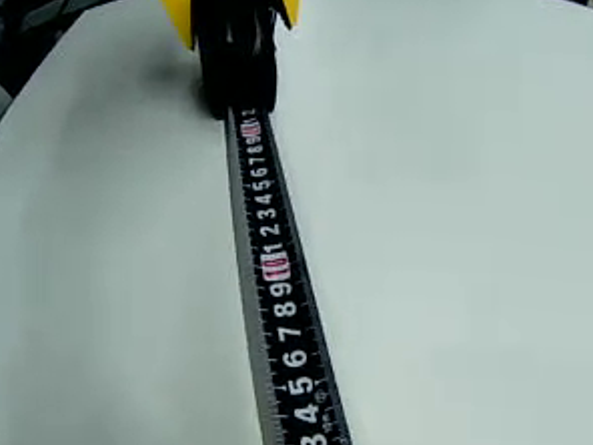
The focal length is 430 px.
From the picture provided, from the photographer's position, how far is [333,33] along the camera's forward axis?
36.4 centimetres

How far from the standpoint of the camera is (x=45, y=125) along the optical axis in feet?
0.944

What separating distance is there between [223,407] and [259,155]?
0.128 meters

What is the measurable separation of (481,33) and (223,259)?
0.381 m

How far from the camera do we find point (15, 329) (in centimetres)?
16.5

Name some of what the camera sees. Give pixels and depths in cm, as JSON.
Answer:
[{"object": "case", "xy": [233, 45], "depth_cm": 22.9}]

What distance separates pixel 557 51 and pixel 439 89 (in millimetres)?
238

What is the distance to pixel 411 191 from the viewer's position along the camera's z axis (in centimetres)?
21.4

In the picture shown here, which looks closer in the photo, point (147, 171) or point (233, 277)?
point (233, 277)

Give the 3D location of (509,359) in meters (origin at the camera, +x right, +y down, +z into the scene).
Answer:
(0.086, 0.052, 0.148)

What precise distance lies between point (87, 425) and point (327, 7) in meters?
0.437

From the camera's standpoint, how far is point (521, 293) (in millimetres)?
170

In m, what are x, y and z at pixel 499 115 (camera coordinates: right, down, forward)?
(0.140, -0.083, 0.273)

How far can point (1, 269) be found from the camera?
19.0 centimetres

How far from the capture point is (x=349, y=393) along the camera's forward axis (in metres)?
0.142

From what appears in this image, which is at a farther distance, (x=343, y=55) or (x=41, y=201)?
(x=343, y=55)

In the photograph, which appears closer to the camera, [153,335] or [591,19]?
[153,335]

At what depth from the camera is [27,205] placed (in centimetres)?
22.3
